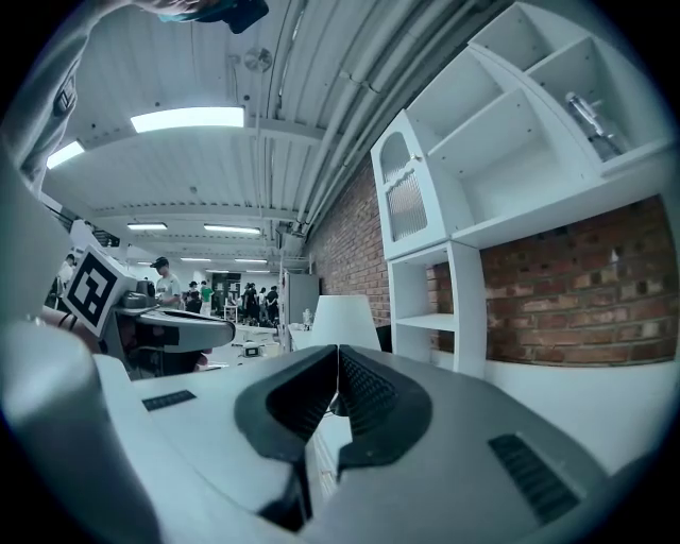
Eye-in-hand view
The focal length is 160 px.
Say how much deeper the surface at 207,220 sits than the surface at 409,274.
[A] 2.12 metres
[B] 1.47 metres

[A] 2.12 metres

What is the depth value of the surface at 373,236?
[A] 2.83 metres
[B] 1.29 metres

[B] 1.29 metres

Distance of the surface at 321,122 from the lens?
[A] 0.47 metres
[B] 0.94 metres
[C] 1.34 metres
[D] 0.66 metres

[C] 1.34 metres

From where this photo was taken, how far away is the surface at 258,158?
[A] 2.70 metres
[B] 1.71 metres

[B] 1.71 metres

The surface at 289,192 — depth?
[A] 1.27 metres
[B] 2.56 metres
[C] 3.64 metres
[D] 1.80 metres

[B] 2.56 metres

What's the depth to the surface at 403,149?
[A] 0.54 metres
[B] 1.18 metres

[A] 0.54 metres

